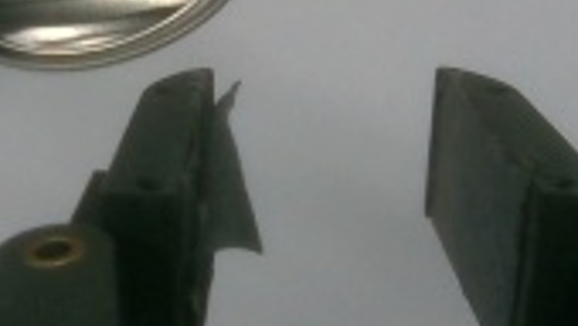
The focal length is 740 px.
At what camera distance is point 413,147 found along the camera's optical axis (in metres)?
0.258

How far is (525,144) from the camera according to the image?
0.081m

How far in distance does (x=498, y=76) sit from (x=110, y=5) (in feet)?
0.513

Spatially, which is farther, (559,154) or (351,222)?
(351,222)

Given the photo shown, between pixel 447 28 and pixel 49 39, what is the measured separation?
159 millimetres

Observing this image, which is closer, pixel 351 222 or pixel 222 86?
pixel 351 222

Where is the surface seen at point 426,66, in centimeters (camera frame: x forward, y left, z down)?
(28.0, -5.2, -3.7)

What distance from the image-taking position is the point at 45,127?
10.67 inches

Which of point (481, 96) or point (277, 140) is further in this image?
point (277, 140)

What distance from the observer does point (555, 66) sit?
0.276 m

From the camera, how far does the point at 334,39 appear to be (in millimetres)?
291

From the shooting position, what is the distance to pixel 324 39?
0.954ft

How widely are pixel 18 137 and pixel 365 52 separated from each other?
0.134 m

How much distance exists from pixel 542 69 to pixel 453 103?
0.196 metres

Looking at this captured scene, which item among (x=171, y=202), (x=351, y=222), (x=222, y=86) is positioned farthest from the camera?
(x=222, y=86)

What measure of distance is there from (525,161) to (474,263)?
0.054 feet

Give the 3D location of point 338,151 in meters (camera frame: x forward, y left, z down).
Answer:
(0.259, -0.017, -0.005)

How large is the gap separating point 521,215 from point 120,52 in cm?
23.5

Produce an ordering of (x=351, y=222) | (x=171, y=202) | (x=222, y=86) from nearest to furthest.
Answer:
(x=171, y=202) → (x=351, y=222) → (x=222, y=86)

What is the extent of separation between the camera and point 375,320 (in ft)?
0.733

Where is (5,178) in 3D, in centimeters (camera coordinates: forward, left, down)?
(25.9, 10.0, 0.5)

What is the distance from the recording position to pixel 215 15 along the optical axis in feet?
0.992

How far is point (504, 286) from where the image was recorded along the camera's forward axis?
8.1 centimetres
